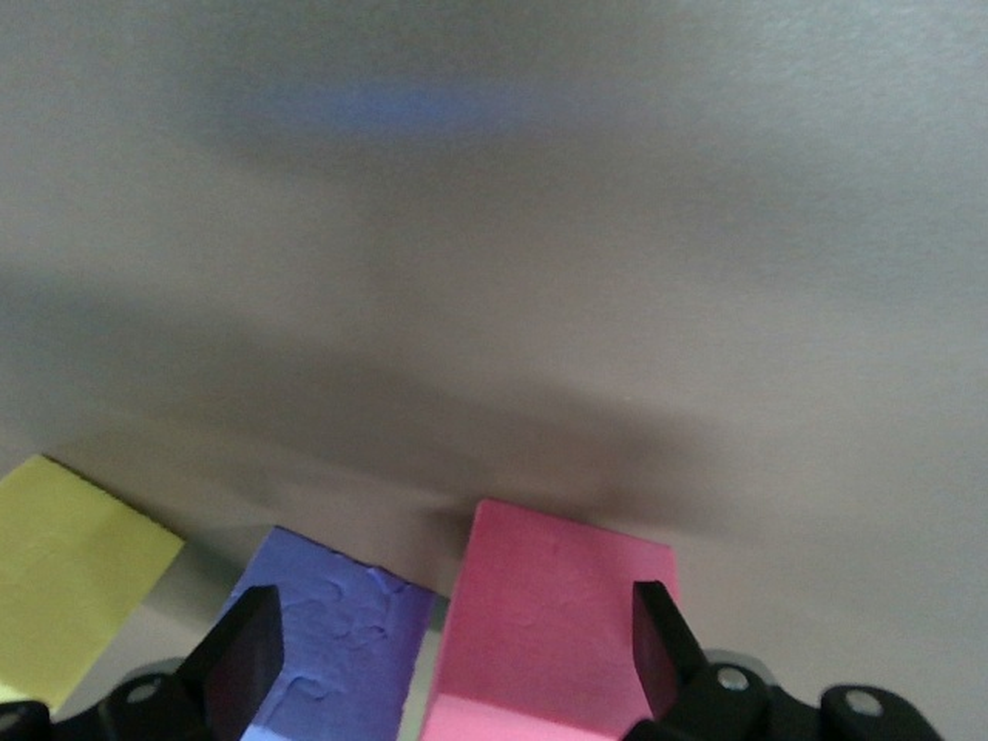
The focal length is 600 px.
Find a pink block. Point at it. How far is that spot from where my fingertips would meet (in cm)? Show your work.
Where the fingertips would meet: pixel (458, 590), depth ≈ 16.4 cm
Pink block: pixel (536, 664), depth ≈ 13.7 cm
Ahead = object depth − fingertip depth = 13.7 − 16.4 = -2.7 cm
Right of the fingertips ≈ 2.0 cm
Down from the fingertips ≈ 0.7 cm
Total distance = √(ahead² + right² + down²) = √((-2.7)² + 2.0² + 0.7²) = 3.4 cm
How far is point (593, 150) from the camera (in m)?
0.118
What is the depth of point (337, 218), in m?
0.136
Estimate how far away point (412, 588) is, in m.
0.204
